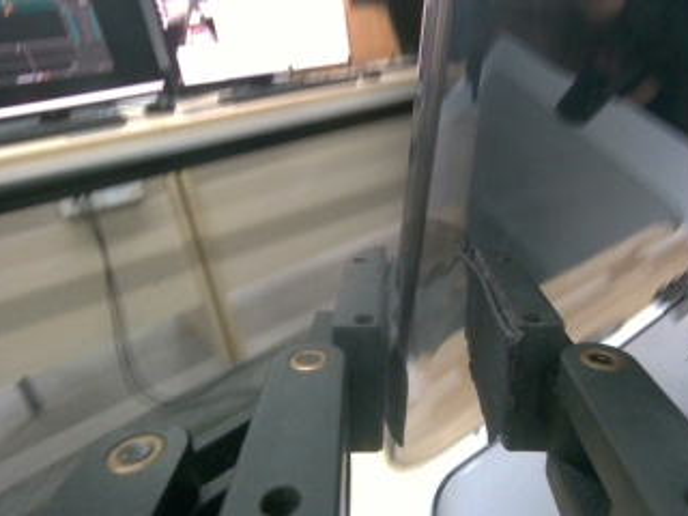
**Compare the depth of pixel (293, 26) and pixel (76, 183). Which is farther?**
pixel (293, 26)

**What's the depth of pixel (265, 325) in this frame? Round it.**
approximately 1.6 m

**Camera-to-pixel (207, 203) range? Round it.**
approximately 1.3 m

